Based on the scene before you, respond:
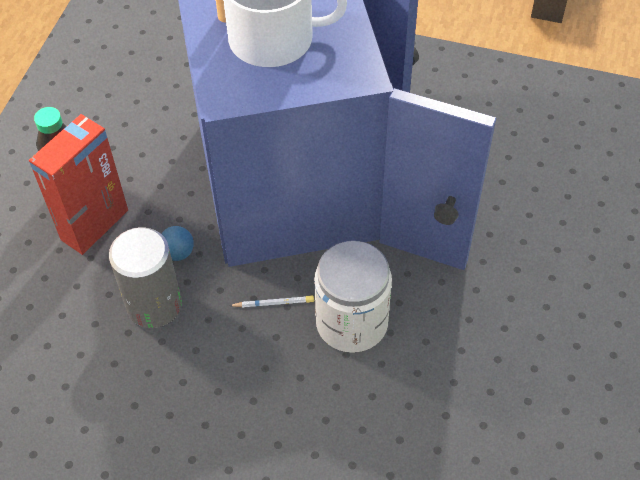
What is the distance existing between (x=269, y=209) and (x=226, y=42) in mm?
199

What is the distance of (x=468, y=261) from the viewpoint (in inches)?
49.19

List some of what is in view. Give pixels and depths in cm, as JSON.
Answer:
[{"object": "jar", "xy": [352, 296], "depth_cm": 108.6}, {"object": "pencil", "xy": [274, 301], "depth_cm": 121.3}]

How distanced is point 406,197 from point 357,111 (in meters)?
0.150

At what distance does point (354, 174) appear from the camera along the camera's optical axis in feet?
3.763

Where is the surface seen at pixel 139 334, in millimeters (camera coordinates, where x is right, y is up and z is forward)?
(-213, -112, 1198)

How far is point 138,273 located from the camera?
1102 millimetres

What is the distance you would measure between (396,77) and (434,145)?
0.196 meters

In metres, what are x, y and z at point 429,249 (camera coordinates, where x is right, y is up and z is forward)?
(0.133, -0.012, 1.232)

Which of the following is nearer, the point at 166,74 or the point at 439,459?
the point at 439,459

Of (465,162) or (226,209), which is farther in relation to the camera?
(226,209)

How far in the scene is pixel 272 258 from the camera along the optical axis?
1.254 metres

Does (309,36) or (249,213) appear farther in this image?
(249,213)

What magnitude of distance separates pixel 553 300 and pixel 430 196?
0.209 m

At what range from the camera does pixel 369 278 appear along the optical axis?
1.099 metres

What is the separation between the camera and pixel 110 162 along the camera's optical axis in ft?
3.966

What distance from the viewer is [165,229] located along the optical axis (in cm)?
124.0

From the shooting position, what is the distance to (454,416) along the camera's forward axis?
3.724ft
